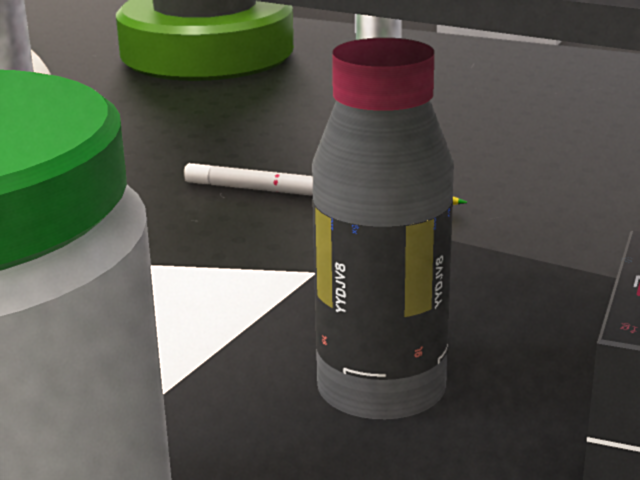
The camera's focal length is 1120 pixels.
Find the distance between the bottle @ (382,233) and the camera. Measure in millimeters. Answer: 330 mm
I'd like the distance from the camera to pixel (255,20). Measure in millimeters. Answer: 702 mm
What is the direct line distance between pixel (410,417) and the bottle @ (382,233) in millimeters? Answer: 67 mm
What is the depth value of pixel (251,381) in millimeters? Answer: 380 mm
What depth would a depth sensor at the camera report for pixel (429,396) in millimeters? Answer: 362 mm
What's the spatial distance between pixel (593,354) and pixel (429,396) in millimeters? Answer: 68 mm
